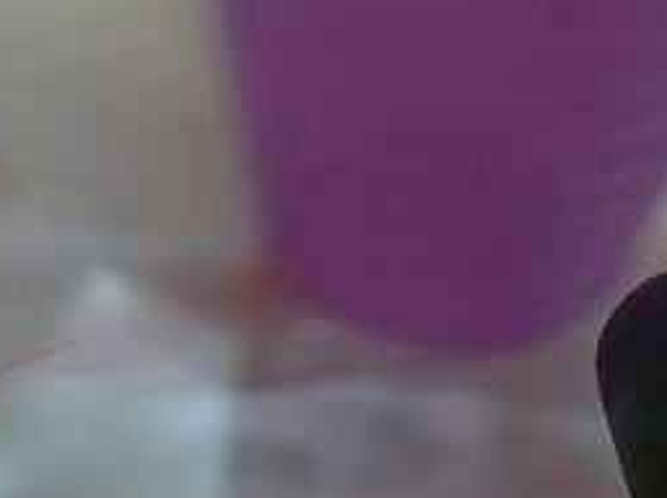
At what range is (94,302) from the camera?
0.146 metres

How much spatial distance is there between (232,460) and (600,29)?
0.232 feet

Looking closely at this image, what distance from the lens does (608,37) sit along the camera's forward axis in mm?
80

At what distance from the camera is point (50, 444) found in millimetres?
128

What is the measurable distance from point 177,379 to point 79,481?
1.9cm

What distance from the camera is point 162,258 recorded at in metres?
0.152

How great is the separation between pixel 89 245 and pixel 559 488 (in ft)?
0.243

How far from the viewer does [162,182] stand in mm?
164

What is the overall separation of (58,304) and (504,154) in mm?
79

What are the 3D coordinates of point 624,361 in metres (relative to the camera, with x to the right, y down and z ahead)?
(0.026, 0.010, 0.100)

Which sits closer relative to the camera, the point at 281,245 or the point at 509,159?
the point at 509,159

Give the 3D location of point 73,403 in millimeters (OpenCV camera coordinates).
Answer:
(-34, 20, 133)

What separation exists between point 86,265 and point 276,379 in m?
0.035

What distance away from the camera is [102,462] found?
126 millimetres

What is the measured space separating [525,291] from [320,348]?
0.028 metres

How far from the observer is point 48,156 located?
16.9 centimetres

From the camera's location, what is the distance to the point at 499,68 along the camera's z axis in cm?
8.2

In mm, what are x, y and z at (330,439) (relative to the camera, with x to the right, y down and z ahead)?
(0, 24, 130)

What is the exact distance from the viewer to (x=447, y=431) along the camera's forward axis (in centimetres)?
13.2
